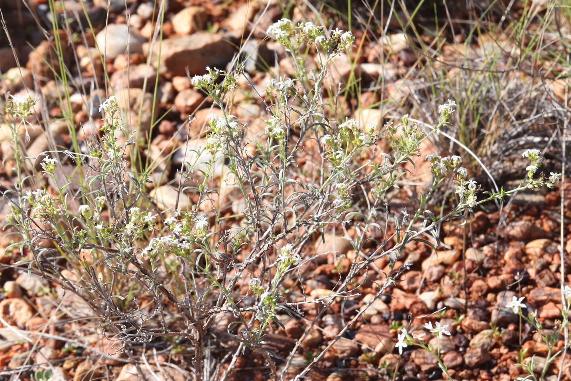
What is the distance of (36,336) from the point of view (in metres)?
2.59

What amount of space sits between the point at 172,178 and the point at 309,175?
62 centimetres

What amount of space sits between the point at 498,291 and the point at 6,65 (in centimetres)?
267

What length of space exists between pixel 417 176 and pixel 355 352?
80 cm

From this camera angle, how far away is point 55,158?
99.6 inches

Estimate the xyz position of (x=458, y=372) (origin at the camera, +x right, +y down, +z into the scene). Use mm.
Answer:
(581, 611, 2431)

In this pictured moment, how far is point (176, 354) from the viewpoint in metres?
2.54

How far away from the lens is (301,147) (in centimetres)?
204

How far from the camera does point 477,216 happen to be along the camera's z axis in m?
2.82

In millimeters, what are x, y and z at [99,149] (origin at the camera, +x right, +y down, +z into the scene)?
(-486, -107, 1833)

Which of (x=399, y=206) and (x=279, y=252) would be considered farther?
(x=399, y=206)

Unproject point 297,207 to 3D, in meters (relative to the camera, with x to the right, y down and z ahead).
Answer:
(0.04, 0.06, 2.65)

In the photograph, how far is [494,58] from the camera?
2.87 m

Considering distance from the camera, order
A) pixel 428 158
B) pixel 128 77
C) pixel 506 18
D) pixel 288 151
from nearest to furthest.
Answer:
pixel 428 158 → pixel 128 77 → pixel 288 151 → pixel 506 18

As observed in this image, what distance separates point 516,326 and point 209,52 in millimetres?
1904

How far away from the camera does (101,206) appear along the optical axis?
2.00m

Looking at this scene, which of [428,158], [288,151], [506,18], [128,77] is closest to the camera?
[428,158]

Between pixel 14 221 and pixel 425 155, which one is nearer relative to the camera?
pixel 14 221

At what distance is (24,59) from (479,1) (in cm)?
235

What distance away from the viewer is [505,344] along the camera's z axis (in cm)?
248

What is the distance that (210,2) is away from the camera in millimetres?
3865

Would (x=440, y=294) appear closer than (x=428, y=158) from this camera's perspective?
No

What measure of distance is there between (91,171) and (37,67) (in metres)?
1.14
